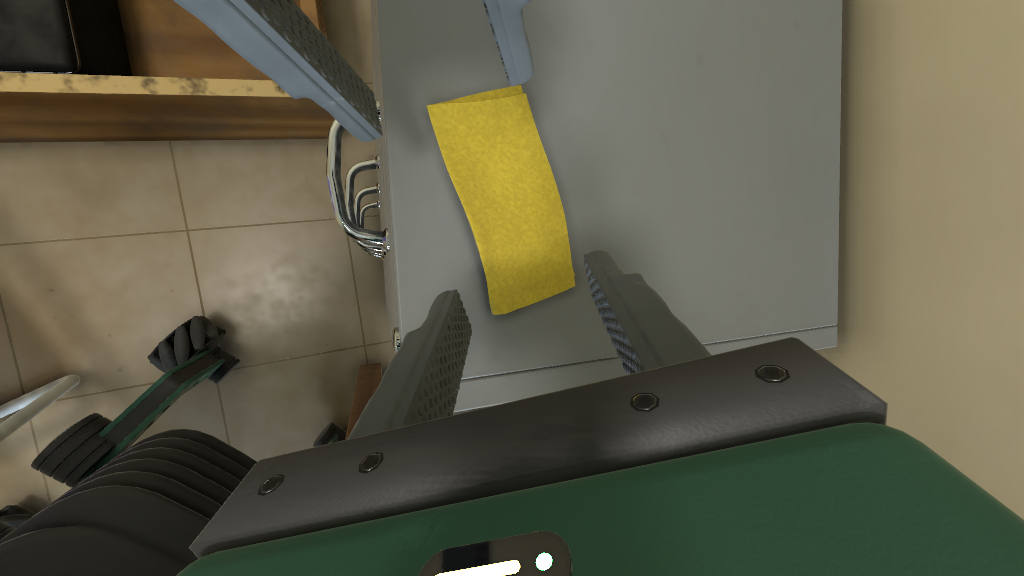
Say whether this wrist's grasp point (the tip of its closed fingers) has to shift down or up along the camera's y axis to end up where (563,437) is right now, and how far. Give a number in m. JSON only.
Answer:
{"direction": "down", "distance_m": 0.022}

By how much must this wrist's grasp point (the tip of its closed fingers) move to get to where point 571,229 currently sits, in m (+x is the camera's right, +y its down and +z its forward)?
(0.037, -0.046, 0.099)

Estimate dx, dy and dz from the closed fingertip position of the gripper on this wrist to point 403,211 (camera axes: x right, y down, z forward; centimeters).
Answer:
(-7.5, -5.2, 6.0)

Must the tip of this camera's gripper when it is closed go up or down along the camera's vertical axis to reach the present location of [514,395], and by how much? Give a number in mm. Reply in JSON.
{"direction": "down", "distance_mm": 74}

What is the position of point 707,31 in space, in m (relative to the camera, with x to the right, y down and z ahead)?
(0.159, -0.209, 0.315)

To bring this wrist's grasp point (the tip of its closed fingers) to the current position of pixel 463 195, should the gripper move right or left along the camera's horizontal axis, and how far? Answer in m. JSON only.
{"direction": "left", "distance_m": 0.038}

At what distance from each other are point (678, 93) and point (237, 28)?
301mm

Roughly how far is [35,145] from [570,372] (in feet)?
3.588

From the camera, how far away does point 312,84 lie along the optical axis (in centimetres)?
13.7

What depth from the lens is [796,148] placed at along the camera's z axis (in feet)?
1.162

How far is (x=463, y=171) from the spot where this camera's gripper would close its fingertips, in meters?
0.110

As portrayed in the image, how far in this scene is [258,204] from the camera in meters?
0.852

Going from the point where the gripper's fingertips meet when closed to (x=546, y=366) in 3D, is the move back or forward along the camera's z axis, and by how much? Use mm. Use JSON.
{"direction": "forward", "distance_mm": 99}

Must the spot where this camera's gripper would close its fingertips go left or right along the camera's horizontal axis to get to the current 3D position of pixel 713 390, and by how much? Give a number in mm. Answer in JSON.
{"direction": "right", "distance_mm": 27}

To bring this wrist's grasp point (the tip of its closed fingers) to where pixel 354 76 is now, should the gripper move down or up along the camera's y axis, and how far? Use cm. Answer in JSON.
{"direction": "up", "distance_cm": 9.3}

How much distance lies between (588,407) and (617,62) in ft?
0.981

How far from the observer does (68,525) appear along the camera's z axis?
0.377 metres

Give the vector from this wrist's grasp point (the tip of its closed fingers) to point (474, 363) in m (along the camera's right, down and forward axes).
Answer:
(-0.032, 0.049, 0.081)

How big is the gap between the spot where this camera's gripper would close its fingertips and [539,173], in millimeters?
120

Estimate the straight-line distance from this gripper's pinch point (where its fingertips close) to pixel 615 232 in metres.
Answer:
0.141
